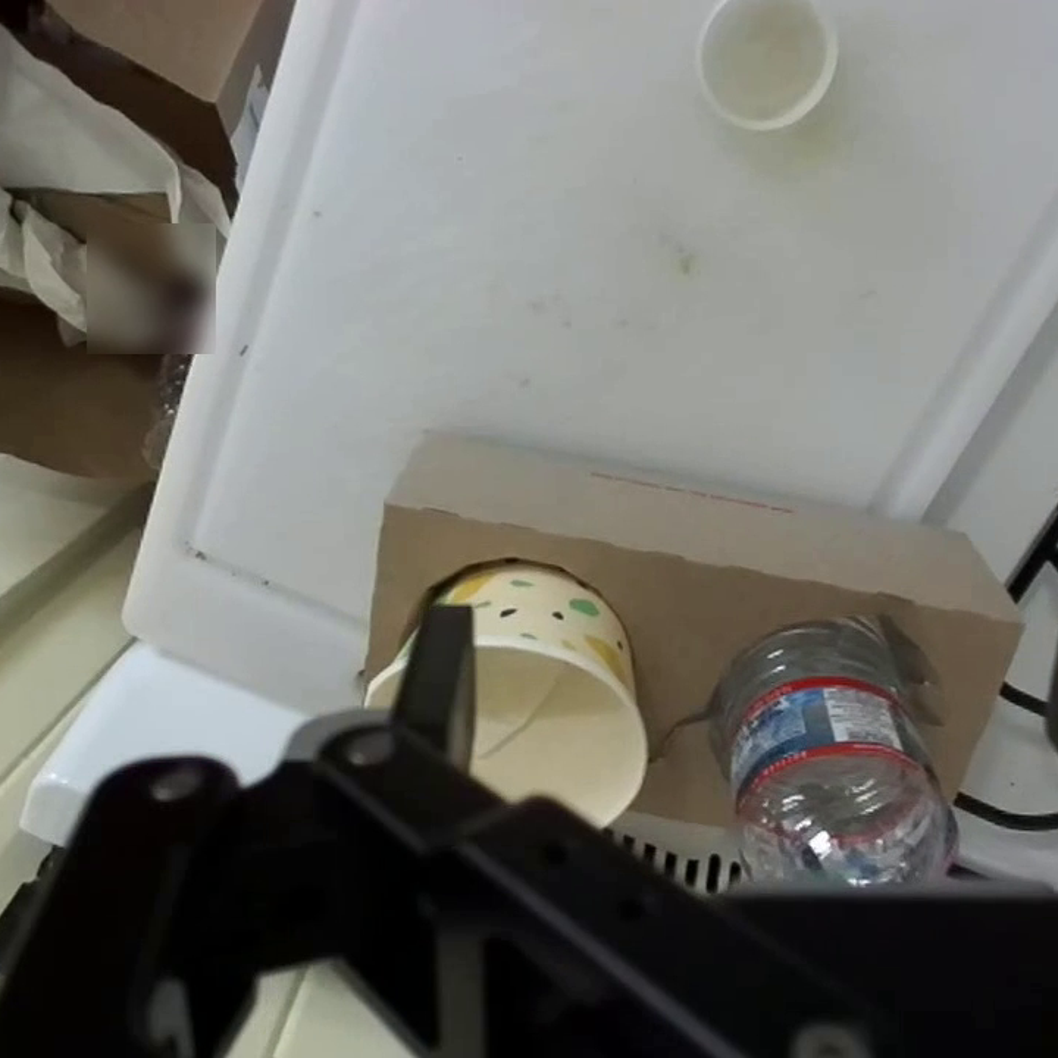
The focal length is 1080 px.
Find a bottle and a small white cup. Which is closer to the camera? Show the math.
Bottle: at (835, 748), depth ~ 31.0 cm
Small white cup: at (767, 60), depth ~ 35.4 cm
Comparison: 31.0 < 35.4
Closer: bottle
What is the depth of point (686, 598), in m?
0.36
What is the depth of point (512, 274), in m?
0.40
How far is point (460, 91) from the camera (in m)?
0.37
